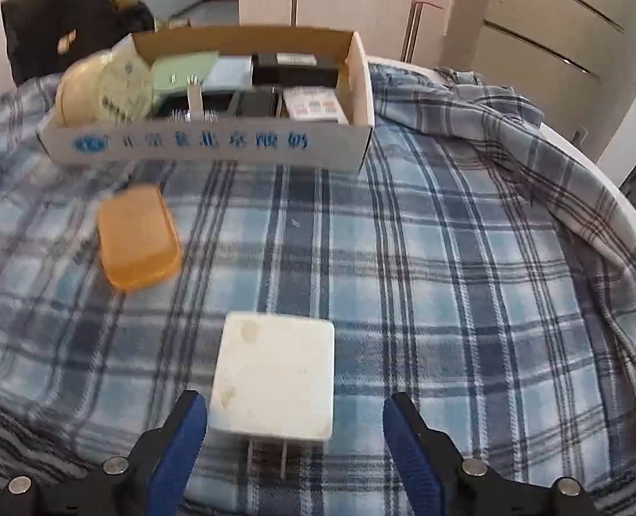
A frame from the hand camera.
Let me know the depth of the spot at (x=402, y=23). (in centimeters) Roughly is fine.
129 cm or so.
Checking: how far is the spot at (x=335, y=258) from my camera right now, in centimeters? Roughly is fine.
The camera is 19 cm from the spot at (x=335, y=258).
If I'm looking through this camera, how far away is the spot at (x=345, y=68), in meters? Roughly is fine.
Close to 0.32 m.
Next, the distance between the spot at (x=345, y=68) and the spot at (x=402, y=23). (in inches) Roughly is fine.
Estimated: 54 in.
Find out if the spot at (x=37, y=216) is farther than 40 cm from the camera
Nope.
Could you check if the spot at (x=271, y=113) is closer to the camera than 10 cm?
Nope.
